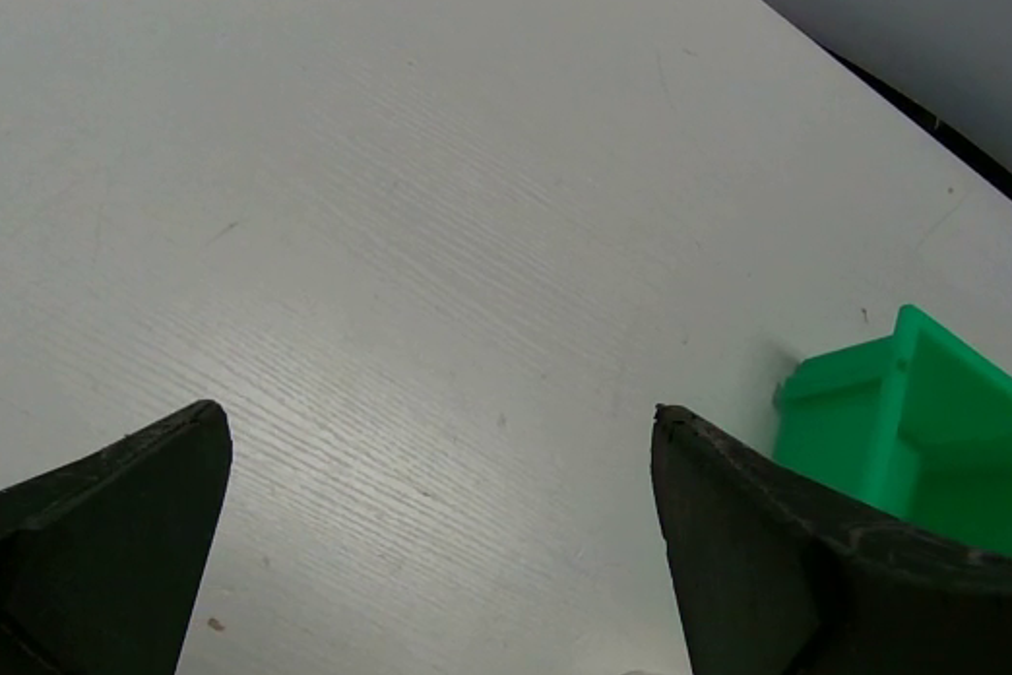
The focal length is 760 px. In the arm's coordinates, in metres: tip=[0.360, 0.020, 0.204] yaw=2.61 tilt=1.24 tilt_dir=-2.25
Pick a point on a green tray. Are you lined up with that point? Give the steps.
Green tray: at (1011, 487)
Spot straight below the gripper: (276, 509)
Offset right in the image ≈ 0.365 m
Offset up in the image ≈ 0.020 m
Image right, in the arm's axes = (cos(yaw), sin(yaw)) = (cos(2.61), sin(2.61)) = (-0.862, 0.507)
Image up, in the arm's axes = (-sin(yaw), cos(yaw)) = (-0.507, -0.862)
Move = offset right * image right + offset up * image up = 0.365 * (-0.862, 0.507) + 0.020 * (-0.507, -0.862) = (-0.325, 0.168) m
New position = tip + move = (0.360, 0.020) + (-0.325, 0.168) = (0.035, 0.188) m
Distance to move = sqrt((-0.325)^2 + 0.168^2) = 0.366 m
Lined up (within 0.02 m)? 0.366 >= 0.02, so no
